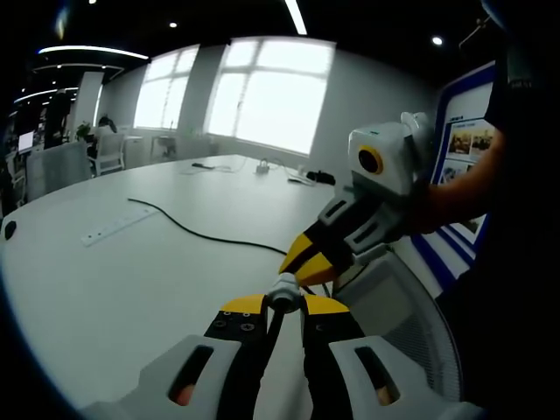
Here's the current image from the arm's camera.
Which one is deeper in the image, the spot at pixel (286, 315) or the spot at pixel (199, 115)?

spot at pixel (199, 115)

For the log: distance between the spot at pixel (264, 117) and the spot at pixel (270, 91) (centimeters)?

42.2

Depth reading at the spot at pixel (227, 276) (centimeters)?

36.9

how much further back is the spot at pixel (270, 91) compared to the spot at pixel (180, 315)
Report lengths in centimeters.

203.2

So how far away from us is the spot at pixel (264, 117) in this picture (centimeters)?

243.2

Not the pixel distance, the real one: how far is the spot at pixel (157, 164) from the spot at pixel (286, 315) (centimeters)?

124.4

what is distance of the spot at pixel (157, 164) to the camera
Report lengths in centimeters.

103.5

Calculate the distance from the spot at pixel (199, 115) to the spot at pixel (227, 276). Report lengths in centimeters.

321.1

